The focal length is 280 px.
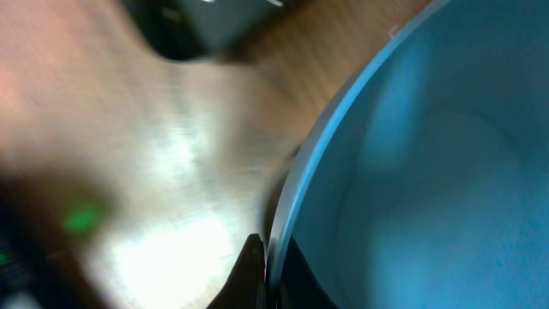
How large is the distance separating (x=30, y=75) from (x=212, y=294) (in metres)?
0.19

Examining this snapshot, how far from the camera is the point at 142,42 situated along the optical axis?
0.554 ft

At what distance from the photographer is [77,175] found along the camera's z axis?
18.4cm

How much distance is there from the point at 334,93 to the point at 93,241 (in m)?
0.19

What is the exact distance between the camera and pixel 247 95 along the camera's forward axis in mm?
167

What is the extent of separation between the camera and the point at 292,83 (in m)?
0.16

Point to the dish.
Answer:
(429, 172)

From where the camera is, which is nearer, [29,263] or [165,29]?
[165,29]

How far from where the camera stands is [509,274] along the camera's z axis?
5.46 inches

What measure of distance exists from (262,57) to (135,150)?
9.9 cm

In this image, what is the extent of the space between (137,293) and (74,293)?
0.05 m

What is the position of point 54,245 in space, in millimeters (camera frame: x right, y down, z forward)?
(-151, 64, 191)

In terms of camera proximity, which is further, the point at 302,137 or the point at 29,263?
the point at 29,263

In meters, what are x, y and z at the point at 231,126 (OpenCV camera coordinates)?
(-0.025, -0.016, 0.169)

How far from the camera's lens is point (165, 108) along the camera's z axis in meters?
0.17

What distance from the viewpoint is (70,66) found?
0.17m

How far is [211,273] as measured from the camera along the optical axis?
0.596 ft
